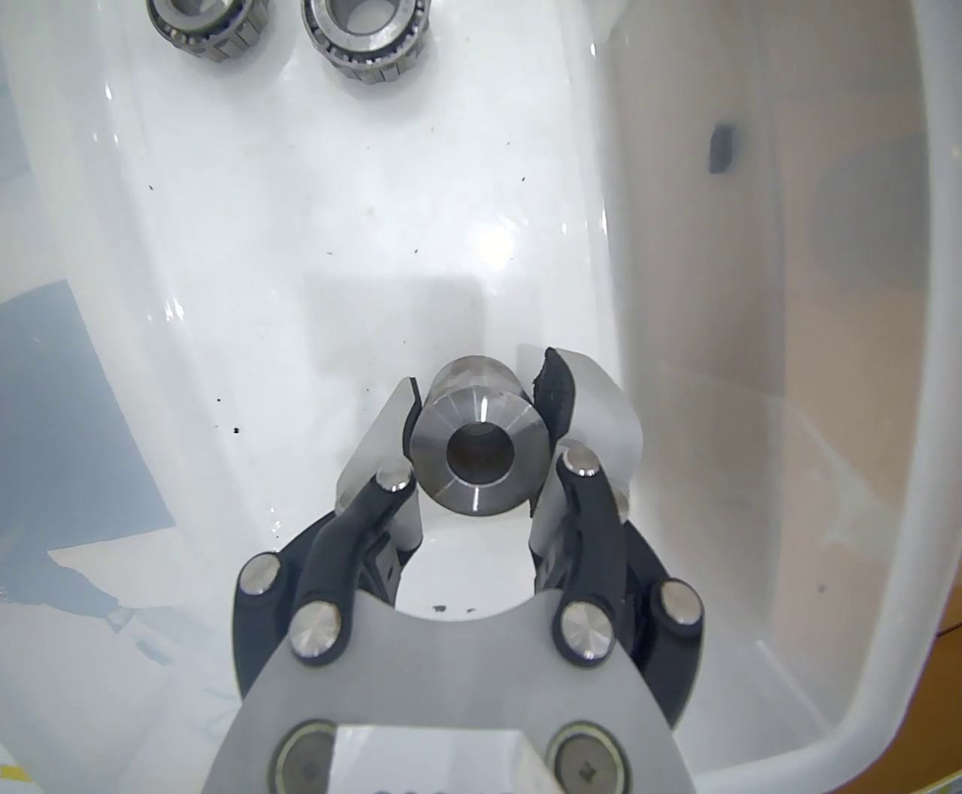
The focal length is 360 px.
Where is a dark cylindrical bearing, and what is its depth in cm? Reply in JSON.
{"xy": [369, 56], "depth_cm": 10.3}
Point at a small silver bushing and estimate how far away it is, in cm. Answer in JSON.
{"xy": [479, 439], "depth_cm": 10.4}
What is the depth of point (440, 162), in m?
0.12
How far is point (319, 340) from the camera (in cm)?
13.8
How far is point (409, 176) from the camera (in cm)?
12.4
